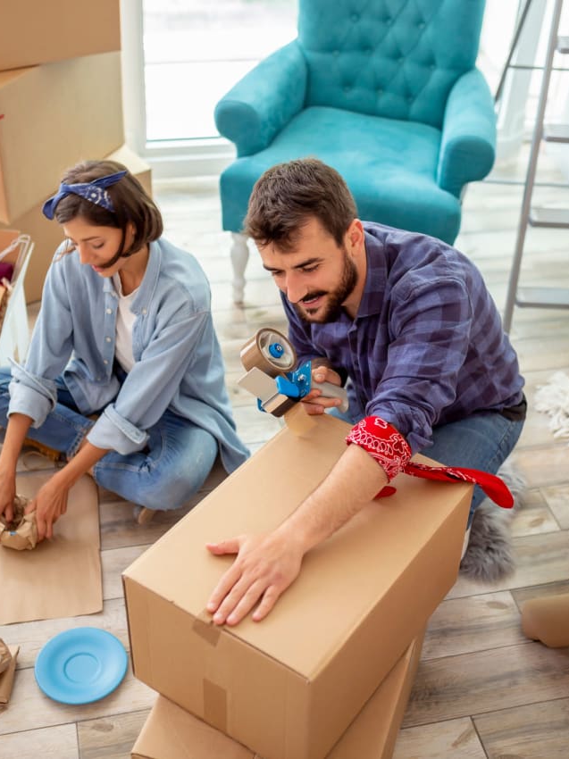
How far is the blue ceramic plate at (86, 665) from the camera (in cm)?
176.1
